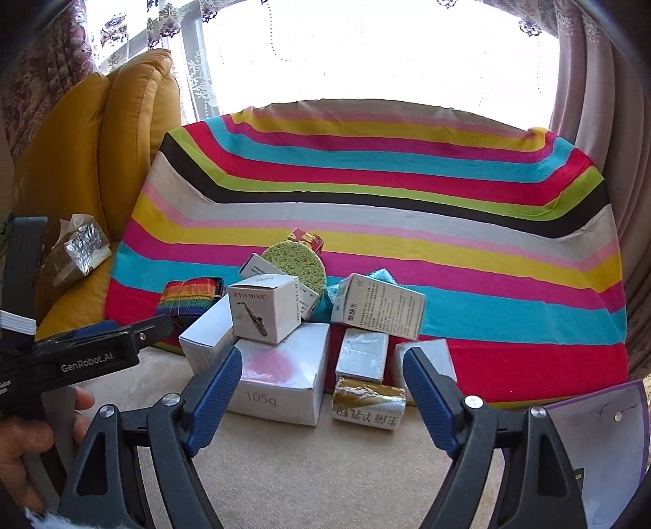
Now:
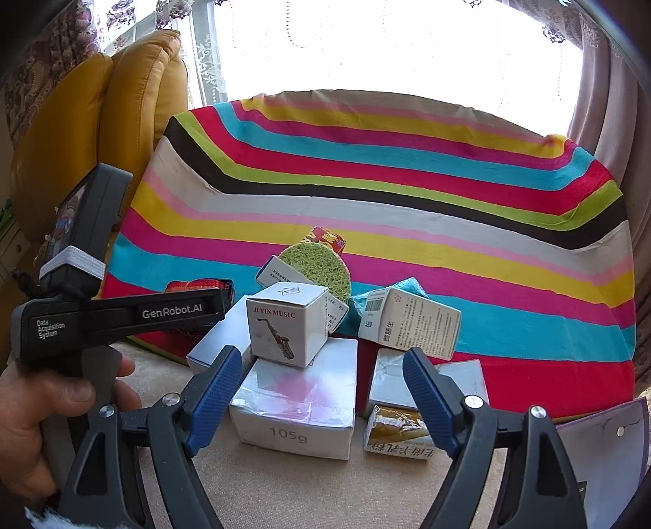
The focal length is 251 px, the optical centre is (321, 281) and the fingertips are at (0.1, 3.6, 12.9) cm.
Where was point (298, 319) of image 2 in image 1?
[268, 299]
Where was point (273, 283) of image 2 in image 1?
[253, 275]
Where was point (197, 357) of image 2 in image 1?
[188, 337]
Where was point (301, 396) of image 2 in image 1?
[273, 367]
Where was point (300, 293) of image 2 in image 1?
[272, 280]
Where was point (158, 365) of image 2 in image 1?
[156, 354]
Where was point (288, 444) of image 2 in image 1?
[261, 409]
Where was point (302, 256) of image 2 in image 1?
[282, 254]
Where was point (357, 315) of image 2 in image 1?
[330, 303]
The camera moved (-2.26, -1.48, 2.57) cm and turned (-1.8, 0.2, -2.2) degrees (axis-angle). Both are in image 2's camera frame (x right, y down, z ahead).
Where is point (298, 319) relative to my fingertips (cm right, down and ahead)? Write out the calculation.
Same point in image 1: (268, 299)
Lens distortion: small
With the camera's turn undone = (268, 299) rotated by (1.8, -0.2, 2.2) degrees = (267, 289)
Parallax in x = 267 - 298 = -31 px
Pixels from centre = 267 - 321 = -54 px
Depth = (focal length · move right - pixels from centre · move ahead) / parallax = (251 · (-2.26) - (-54) · 2.57) / (-31) = (-567.26 - (-138.78)) / (-31) = -428.48 / (-31) = 13.8 cm
Right of the camera = (x - centre x) · depth / focal length = (298 - 321) · 13.8 / 251 = -1.3 cm
Down from the camera = (y - centre y) · depth / focal length = (319 - 281) · 13.8 / 251 = 2.1 cm
Offset = (right, down, depth) - fingertips = (-1.3, 2.1, 13.8) - (0.1, 3.6, 12.9) = (-1.4, -1.5, 0.9) cm
If I closed now, would that point be between the fingertips? maybe
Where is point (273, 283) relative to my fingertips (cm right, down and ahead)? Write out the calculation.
Same point in image 1: (253, 275)
Lens distortion: small
With the camera's turn undone = (253, 275) rotated by (1.8, -0.2, 2.2) degrees = (252, 264)
Parallax in x = 252 - 273 = -21 px
Pixels from centre = 252 - 321 = -69 px
Depth = (focal length · move right - pixels from centre · move ahead) / parallax = (251 · (-2.26) - (-69) · 2.57) / (-21) = (-567.26 - (-177.33)) / (-21) = -389.93 / (-21) = 18.6 cm
Right of the camera = (x - centre x) · depth / focal length = (273 - 321) · 18.6 / 251 = -3.6 cm
Down from the camera = (y - centre y) · depth / focal length = (283 - 281) · 18.6 / 251 = 0.1 cm
Offset = (right, down, depth) - fingertips = (-3.6, 0.1, 18.6) - (0.1, 3.6, 12.9) = (-3.7, -3.5, 5.7) cm
If I closed now, would that point be between the fingertips? no
